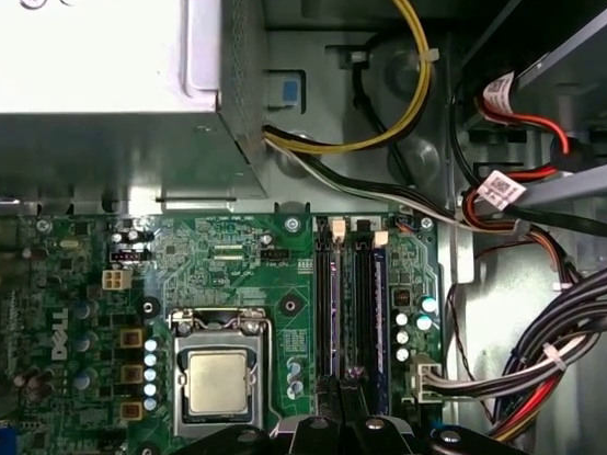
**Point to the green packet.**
This image doesn't seem to have a green packet in it.

**Depth reading at the ram seen at (334, 317) (cm)?**
22.6 centimeters

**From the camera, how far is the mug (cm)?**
I can't see the mug here.

**What's the camera depth reading for the CPU (cm)?**
22.5 centimeters

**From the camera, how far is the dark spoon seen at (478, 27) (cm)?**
I don't see the dark spoon anywhere in the frame.

